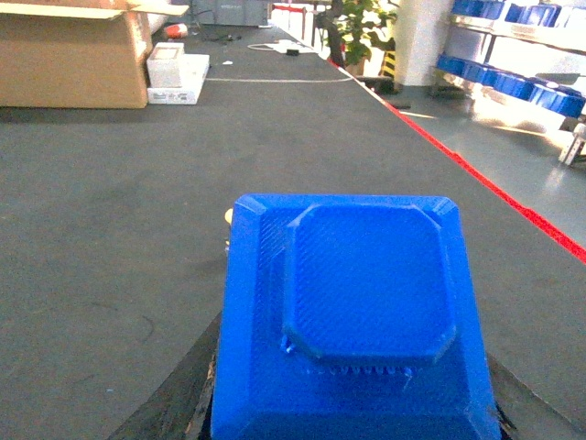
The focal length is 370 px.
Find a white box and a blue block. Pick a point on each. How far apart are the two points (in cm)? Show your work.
White box: pixel (166, 63), depth ≈ 105.2 cm
Blue block: pixel (367, 338), depth ≈ 6.0 cm
Gap across the image ≈ 63.1 cm
Depth gap = 105.2 − 6.0 = 99.2 cm
Straight-line distance = √(gap across the image² + depth gap²) = √(63.1² + 99.2²) = 117.6 cm
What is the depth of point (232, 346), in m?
0.06
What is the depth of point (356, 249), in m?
0.07
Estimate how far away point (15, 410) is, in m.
0.34
